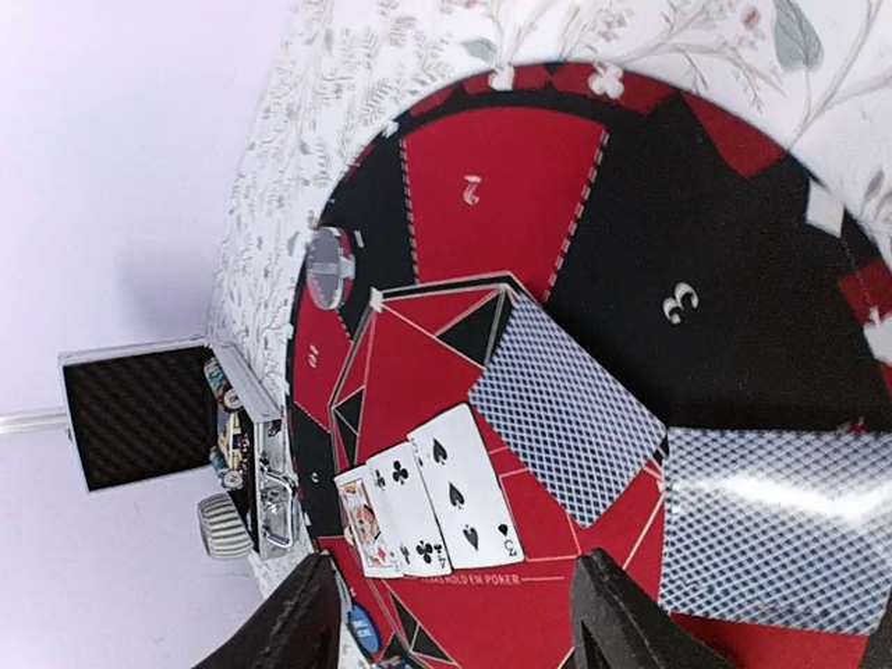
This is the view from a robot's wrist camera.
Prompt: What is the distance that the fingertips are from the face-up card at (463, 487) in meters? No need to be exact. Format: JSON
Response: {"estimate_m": 0.15}

